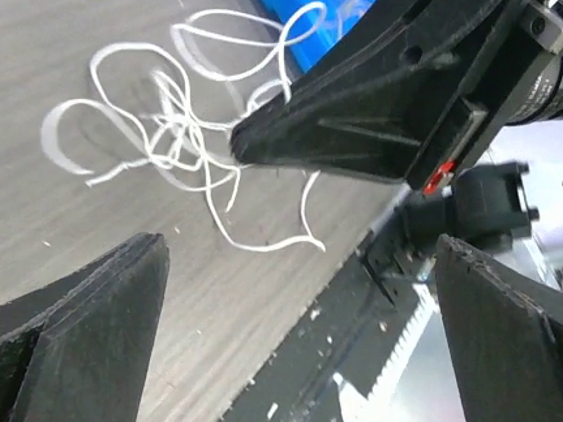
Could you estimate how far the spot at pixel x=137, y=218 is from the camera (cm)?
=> roughly 37.8 centimetres
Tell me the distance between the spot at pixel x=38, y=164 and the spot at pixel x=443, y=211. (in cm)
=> roughly 38.9 centimetres
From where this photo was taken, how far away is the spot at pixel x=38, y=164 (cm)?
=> roughly 34.1 centimetres
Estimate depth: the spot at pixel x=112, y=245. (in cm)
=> roughly 36.1 centimetres
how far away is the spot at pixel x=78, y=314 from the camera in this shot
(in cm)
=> roughly 9.4 centimetres
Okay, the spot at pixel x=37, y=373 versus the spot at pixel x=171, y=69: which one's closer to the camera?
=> the spot at pixel x=37, y=373
